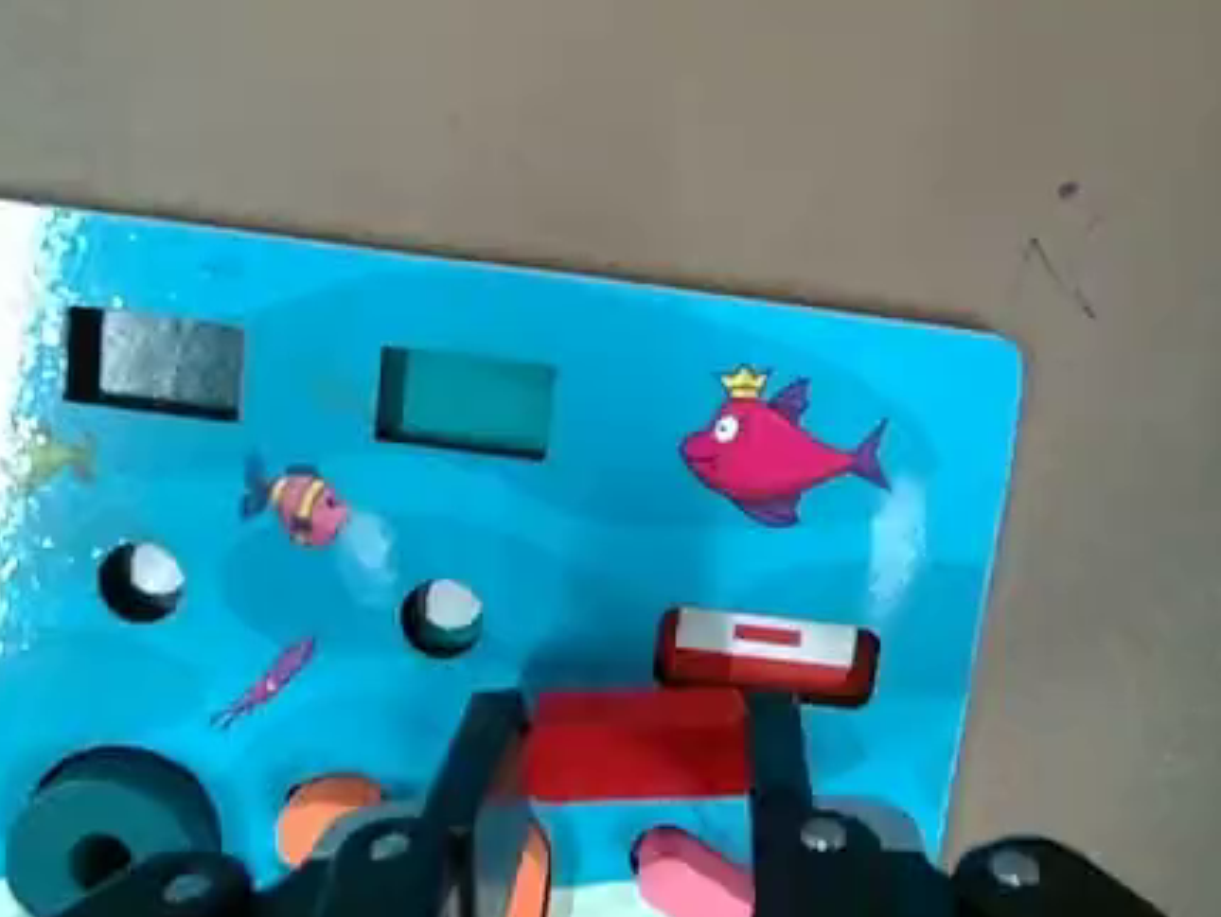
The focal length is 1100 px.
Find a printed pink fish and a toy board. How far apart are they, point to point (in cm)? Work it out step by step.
Printed pink fish: pixel (310, 509), depth ≈ 17.4 cm
Toy board: pixel (177, 515), depth ≈ 17.3 cm
Difference across the image ≈ 2.1 cm
Depth difference = 17.4 − 17.3 = 0.1 cm
Total distance = √(difference across the image² + depth difference²) = √(2.1² + 0.1²) = 2.1 cm
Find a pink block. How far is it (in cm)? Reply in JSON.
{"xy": [688, 878], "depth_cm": 17.5}
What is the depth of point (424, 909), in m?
0.098
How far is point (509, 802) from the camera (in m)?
0.136
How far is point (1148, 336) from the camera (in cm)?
17.5
